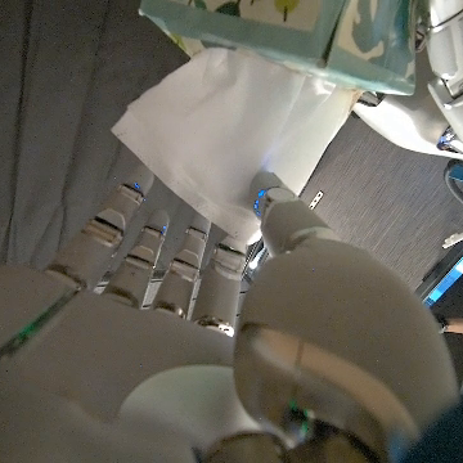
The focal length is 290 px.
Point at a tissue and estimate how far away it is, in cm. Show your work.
Pixel: (217, 135)
Edge pixels: (170, 74), (309, 176)
Apparent size = √((309 - 170)² + (176 - 74)²) = 172 px
Real size ≈ 7.5 cm
Distance = focal length × real size / apparent size = 290 × 7.5 / 172 = 12.6 cm
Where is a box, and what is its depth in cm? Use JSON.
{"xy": [269, 31], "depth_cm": 9.2}
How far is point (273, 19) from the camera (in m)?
0.093
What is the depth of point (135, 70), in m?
0.560
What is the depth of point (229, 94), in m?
0.117
